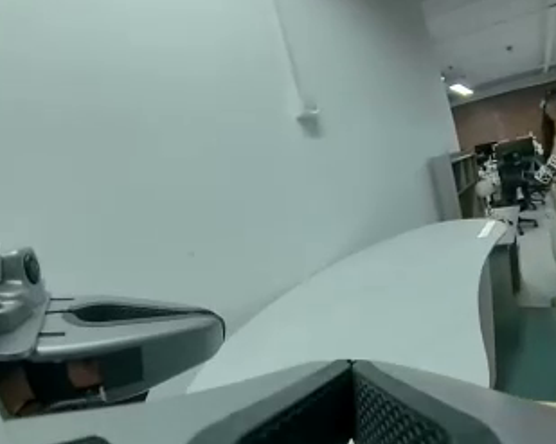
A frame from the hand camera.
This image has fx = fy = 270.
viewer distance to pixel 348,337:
49.7 cm.
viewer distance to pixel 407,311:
50.3 cm.
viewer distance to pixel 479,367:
28.4 cm.
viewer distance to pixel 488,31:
236.8 cm.
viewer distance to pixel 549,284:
149.7 cm.
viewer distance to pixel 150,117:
66.2 cm.
